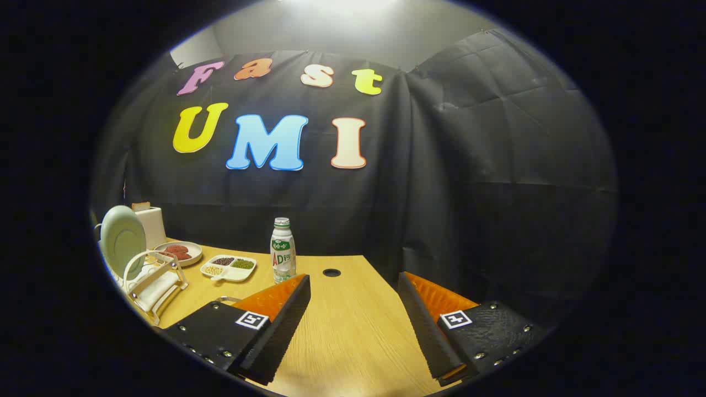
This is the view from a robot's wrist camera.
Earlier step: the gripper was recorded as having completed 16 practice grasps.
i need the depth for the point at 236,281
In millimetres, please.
330

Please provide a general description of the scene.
A wooden table stands before a black fabric backdrop bearing large, colourful letters that spell "Fast UMI". A bottle, a divided dish, a plate and a rack are on the table, mostly towards the left. The two jaws of a gripper extend into view from the bottom.

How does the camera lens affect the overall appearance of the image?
The lens produces a wide, fisheye-like view with dark, curved borders around the scene.

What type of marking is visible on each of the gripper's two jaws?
Each jaw bears a square black-and-white fiducial marker.

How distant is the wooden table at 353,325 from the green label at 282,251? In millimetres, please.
246

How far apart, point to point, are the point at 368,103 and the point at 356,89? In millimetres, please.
145

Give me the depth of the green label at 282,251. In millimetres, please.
383

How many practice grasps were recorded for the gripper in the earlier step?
The earlier step recorded 16 practice grasps.

